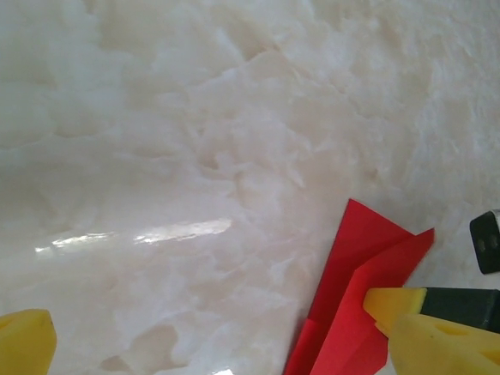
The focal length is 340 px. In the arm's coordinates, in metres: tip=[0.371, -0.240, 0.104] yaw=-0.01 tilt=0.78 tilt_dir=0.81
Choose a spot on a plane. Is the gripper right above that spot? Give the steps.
Plane: pixel (346, 323)
Spot straight below the gripper: (120, 286)
Offset right in the picture ~ 0.152 m
Offset up in the picture ~ -0.034 m
Picture right, in the arm's axes = (cos(yaw), sin(yaw)) = (cos(-0.01), sin(-0.01)) = (1.000, -0.010)
Picture up, in the arm's axes = (-sin(yaw), cos(yaw)) = (0.010, 1.000)
Move = offset right * picture right + offset up * picture up = 0.152 * (1.000, -0.010) + (-0.034) * (0.010, 1.000) = (0.152, -0.036) m
New position = tip + move = (0.371, -0.240) + (0.152, -0.036) = (0.523, -0.276) m
Distance to move = sqrt(0.152**2 + (-0.036)**2) = 0.156 m
Lined up (within 0.02 m)? 0.156 >= 0.02, so no
